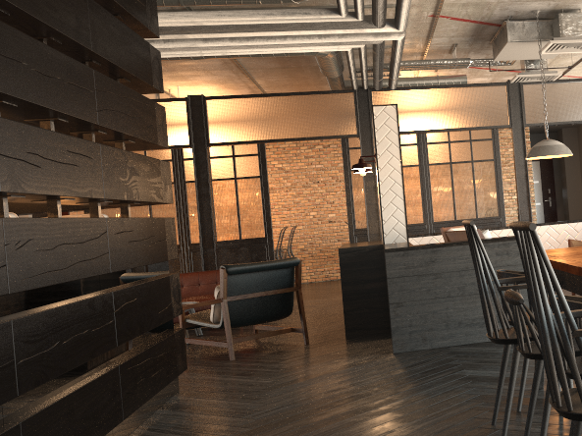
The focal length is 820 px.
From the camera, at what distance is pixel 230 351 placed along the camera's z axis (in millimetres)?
7374

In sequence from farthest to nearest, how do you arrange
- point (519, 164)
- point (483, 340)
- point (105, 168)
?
1. point (519, 164)
2. point (483, 340)
3. point (105, 168)

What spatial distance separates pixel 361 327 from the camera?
7.74m

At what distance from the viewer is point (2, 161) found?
12.0 ft

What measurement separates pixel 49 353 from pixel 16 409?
0.29 m

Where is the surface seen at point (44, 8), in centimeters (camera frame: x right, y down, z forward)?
(-103, -94, 423)

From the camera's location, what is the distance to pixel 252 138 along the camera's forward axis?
10.9 m

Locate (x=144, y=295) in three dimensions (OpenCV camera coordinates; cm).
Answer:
(-80, 45, 541)

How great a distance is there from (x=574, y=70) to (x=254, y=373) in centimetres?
781

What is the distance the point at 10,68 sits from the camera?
381 centimetres

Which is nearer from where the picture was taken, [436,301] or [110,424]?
[110,424]

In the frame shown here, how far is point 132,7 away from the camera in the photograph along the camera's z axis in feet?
18.7

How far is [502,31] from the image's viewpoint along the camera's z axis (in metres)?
8.88

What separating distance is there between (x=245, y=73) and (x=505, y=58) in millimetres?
3540

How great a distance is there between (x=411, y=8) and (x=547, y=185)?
10.6 m

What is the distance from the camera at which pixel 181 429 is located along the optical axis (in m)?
5.02

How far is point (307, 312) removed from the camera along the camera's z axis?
34.2 ft

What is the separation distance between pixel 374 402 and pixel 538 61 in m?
6.39

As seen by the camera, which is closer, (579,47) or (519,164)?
(579,47)

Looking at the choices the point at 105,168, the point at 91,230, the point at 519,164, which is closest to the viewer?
the point at 91,230

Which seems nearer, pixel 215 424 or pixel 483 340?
pixel 215 424

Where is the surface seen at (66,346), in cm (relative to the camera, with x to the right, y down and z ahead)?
(-91, 56, 413)

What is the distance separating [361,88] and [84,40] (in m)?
6.34
